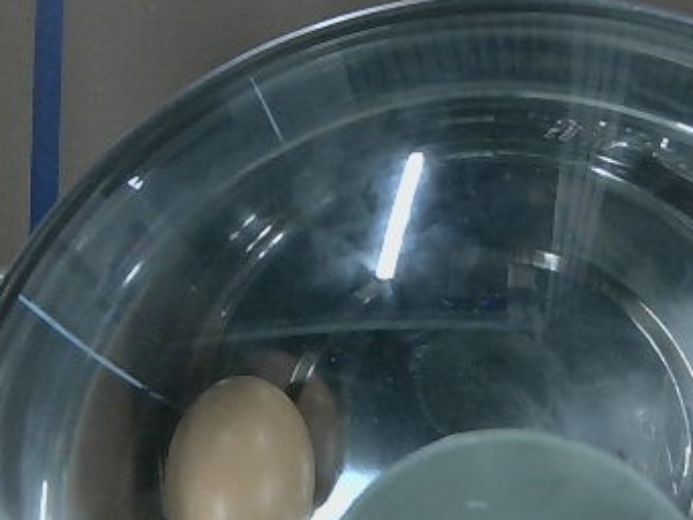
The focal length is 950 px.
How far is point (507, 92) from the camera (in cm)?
22.8
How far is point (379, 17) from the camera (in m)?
0.202
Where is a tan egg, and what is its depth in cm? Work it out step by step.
Position in the image: (240, 464)
Opposite edges: (165, 470), (312, 488)
Span in the image = sqrt((312 - 165)^2 + (488 - 470)^2) = 148 px
True span: about 4.1 cm
Distance from the camera = focal length * true span / span in the image = 950 * 4.1 / 148 = 26.3 cm
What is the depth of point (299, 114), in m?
0.222
